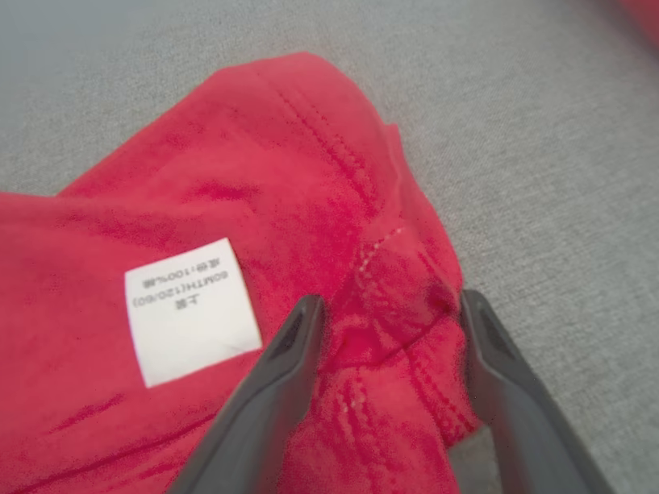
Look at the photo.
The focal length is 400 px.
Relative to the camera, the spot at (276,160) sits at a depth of 11.8 centimeters.
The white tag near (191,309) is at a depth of 10.1 centimeters.
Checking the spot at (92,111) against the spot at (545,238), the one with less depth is the spot at (545,238).
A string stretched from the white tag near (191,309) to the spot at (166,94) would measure 12.3 centimeters.
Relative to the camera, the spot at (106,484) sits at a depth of 8.9 centimeters.
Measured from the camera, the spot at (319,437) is 8.4 centimeters away.
